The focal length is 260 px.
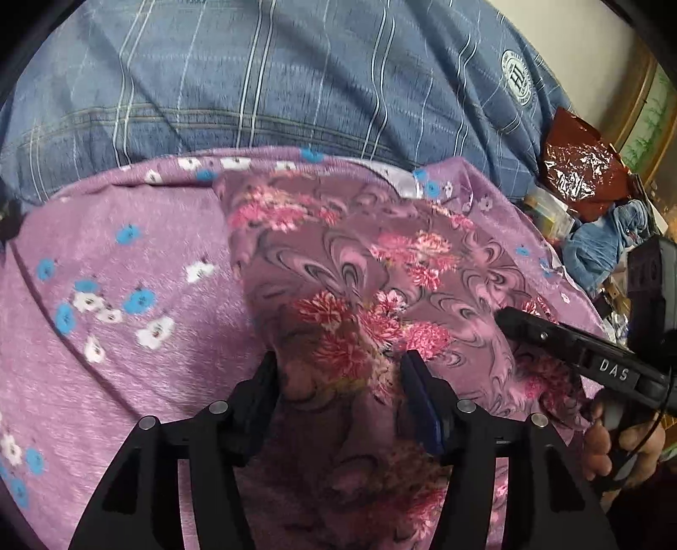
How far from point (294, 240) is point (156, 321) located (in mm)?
99

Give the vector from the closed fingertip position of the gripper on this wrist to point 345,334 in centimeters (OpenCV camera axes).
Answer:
(0.2, -1.5, -1.5)

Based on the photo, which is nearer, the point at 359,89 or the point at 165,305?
the point at 165,305

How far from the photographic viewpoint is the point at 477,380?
0.126 m

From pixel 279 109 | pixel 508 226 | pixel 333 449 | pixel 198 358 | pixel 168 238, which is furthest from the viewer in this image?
pixel 508 226

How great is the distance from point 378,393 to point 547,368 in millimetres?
143

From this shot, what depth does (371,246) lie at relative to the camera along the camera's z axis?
16.7cm

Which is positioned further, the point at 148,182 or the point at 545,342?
the point at 148,182

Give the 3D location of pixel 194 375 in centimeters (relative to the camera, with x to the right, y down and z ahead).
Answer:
(-7.2, 4.2, 11.0)

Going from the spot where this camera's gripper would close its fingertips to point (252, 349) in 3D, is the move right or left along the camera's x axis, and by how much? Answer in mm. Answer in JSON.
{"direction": "left", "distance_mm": 46}

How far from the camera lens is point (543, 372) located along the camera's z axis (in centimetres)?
14.7

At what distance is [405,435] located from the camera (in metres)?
0.097

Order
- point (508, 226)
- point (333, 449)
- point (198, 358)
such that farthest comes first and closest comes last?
point (508, 226), point (198, 358), point (333, 449)

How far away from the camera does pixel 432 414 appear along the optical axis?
7.5 centimetres

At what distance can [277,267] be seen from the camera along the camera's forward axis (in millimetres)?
132

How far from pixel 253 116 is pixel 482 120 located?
35.6cm

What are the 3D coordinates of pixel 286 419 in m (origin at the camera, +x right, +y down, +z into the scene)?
(-0.023, 0.054, 0.098)

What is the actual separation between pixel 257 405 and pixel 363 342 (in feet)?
0.186

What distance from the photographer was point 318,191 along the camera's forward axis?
194 millimetres

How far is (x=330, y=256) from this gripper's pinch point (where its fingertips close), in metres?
0.056

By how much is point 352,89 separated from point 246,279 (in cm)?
26.4

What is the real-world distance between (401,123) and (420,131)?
0.112 ft

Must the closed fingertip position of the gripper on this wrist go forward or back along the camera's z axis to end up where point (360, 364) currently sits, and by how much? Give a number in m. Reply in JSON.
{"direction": "back", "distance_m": 0.023}

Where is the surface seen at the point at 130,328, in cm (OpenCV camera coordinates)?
(-12.8, 2.4, 12.1)

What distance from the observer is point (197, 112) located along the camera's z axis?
197mm

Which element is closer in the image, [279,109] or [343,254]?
[343,254]

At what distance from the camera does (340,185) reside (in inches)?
8.30
